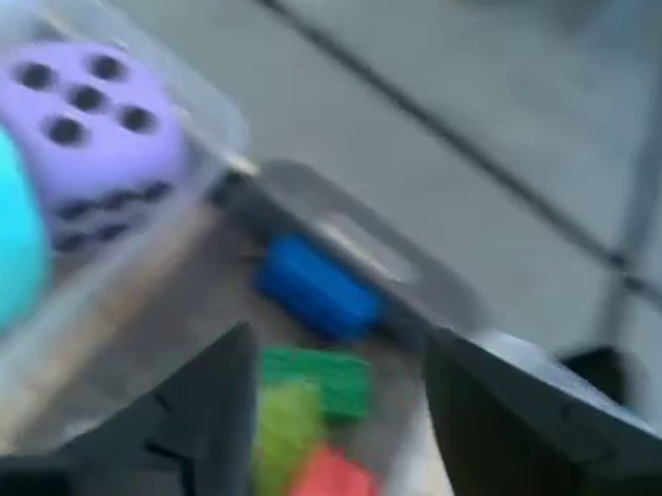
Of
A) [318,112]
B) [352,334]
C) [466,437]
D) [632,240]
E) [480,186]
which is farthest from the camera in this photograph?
[632,240]

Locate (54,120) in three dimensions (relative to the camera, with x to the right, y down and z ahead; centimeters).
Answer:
(-11.9, -5.5, 22.9)

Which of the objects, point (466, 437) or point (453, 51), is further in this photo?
point (453, 51)

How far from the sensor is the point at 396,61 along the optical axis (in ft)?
6.485

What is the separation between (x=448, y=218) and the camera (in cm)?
168.9

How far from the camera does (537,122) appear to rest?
7.113 feet

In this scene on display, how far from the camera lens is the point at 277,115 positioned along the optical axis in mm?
1601

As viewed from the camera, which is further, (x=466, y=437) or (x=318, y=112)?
(x=318, y=112)

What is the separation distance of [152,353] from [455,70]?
2.038 meters

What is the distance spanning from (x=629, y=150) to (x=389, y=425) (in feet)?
7.913

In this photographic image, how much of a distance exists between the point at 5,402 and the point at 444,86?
6.501 ft

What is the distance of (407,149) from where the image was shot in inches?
69.52

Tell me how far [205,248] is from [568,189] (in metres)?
1.943

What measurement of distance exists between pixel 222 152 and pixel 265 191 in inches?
1.16

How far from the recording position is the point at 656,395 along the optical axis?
1.689 m

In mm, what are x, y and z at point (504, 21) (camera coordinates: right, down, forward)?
(751, -993, 2464)

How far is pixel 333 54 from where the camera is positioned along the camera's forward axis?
1.857 m

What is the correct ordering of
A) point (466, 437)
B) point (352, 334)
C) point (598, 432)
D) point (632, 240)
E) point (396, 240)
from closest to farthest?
point (598, 432), point (466, 437), point (396, 240), point (352, 334), point (632, 240)

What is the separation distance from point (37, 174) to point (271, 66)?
157.1 cm

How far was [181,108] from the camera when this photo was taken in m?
0.267

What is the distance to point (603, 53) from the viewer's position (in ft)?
8.818

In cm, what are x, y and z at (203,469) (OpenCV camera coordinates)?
(-1.5, 2.6, 6.4)

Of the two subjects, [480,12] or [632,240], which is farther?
[480,12]
